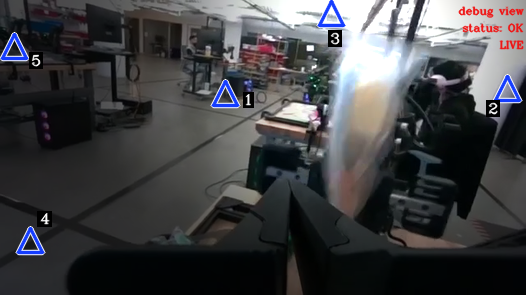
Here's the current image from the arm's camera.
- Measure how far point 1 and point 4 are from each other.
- 15.0ft
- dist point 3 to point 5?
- 15.0ft
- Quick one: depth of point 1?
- 19.1ft
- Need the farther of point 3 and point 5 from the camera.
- point 3
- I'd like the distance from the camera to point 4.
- 5.4ft
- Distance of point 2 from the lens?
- 13.7ft
